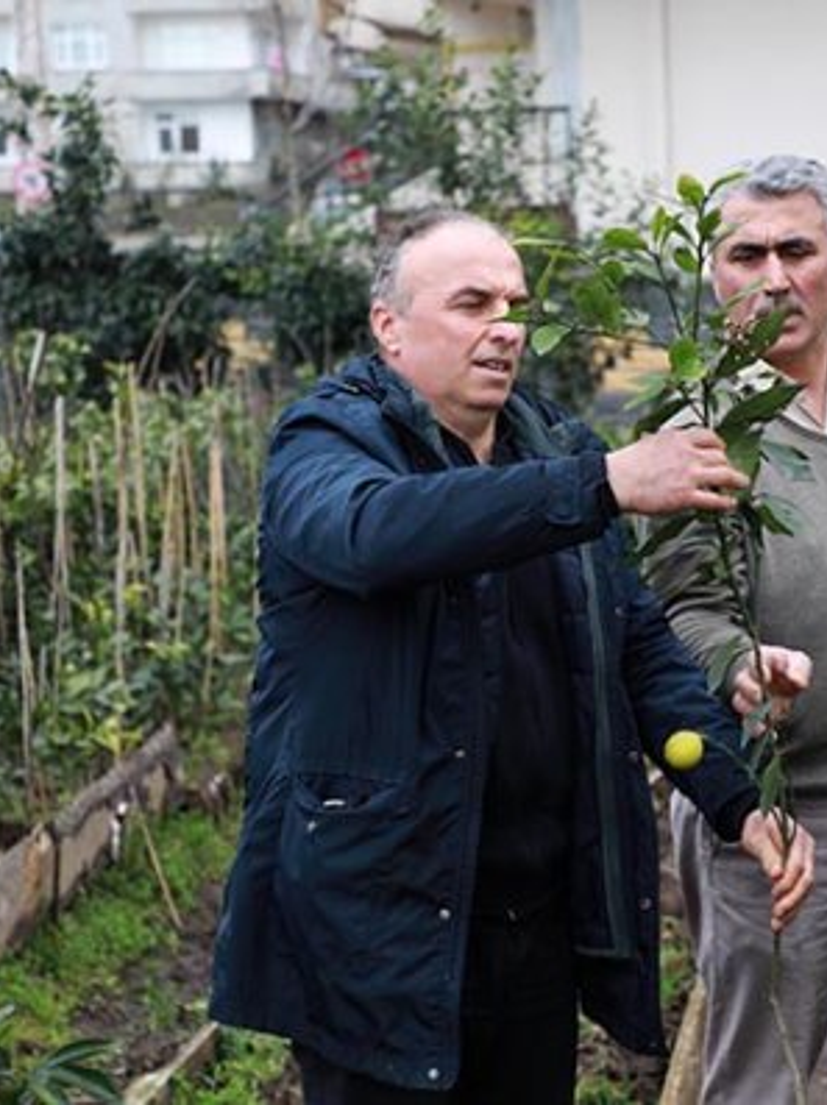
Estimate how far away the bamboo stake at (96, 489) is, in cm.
832.8
